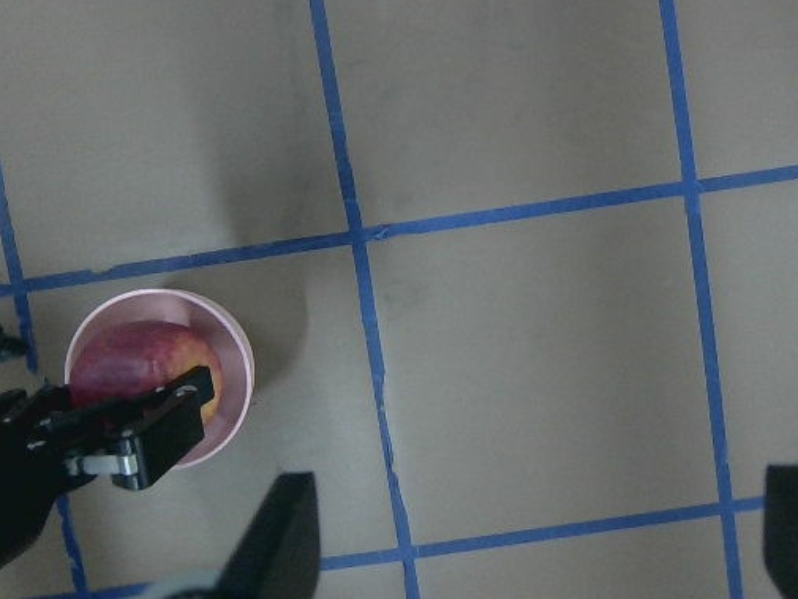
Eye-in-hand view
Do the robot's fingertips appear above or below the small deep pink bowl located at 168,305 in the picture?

below

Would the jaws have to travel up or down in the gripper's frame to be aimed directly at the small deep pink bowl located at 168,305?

down

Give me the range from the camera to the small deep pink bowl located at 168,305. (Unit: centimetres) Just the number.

48.0

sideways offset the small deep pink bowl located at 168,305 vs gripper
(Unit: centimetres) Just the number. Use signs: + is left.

+22.0

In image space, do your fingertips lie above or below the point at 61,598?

above

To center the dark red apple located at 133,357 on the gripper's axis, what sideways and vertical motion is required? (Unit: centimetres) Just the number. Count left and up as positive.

[+22.0, -5.0]

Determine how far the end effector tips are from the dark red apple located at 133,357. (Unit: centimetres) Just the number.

34.8

